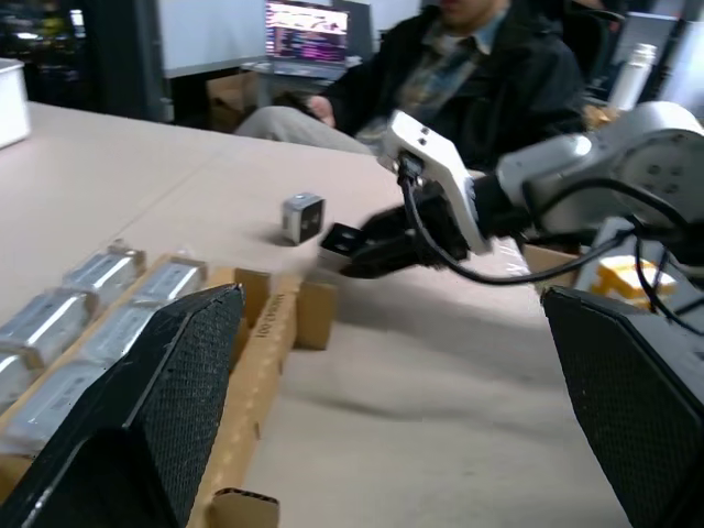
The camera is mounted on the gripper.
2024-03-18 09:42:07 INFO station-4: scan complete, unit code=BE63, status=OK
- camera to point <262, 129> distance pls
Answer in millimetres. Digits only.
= 758
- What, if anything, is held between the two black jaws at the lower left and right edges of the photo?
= Nothing is held between those two jaws, which are spread apart.
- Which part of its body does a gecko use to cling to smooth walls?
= A gecko clings to smooth walls using the specialised pads on its toes.
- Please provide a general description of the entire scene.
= A robotic arm with a white and black body reaches across a pale table toward a small silver and black block. An open cardboard box containing plastic-wrapped silver items lies on the left, and black gripper jaws frame the lower part of the view. A seated person and a computer screen are visible in the background.
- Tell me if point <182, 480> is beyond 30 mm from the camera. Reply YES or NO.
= YES
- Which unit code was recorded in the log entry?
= BE63
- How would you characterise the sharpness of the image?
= Somewhat soft and slightly blurry
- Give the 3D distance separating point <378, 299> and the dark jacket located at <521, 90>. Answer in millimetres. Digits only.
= 727
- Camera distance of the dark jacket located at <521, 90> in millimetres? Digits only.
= 871
